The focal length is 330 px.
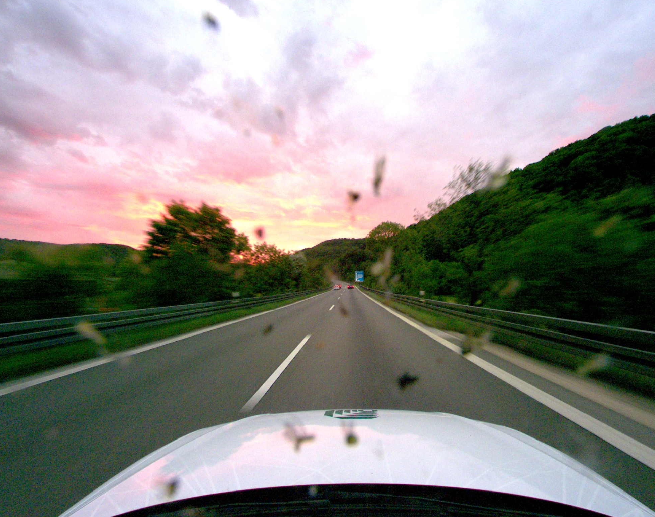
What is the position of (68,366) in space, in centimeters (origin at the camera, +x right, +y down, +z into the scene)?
(-523, 219, 676)

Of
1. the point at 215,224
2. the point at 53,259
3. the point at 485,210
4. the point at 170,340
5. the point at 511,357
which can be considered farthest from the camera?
the point at 485,210

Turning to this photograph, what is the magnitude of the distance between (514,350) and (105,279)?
13.3m

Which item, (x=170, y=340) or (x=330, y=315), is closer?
(x=170, y=340)

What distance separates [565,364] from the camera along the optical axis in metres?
5.86

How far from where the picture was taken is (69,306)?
38.5ft

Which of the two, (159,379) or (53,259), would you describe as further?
(53,259)

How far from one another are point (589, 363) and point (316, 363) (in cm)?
501

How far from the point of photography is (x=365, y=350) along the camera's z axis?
7734 millimetres

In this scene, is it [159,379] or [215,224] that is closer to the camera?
[159,379]

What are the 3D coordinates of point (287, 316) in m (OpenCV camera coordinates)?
(-2.17, 3.15, 17.76)

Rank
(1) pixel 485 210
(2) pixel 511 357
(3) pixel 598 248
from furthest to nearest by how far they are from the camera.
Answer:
(1) pixel 485 210
(3) pixel 598 248
(2) pixel 511 357

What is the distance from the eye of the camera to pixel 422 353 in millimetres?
7213

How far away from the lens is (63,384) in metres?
5.41

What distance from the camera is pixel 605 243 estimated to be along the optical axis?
1653 centimetres

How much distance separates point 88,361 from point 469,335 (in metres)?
10.1

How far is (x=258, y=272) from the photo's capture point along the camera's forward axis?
55777mm

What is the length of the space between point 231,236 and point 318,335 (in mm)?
23817

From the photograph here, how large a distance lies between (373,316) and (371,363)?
10.7 metres

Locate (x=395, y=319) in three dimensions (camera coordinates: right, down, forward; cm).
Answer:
(328, 289, 1524)

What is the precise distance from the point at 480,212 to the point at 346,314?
22.9m

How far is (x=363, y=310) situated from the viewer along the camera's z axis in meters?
20.6

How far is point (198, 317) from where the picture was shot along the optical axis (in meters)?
13.9
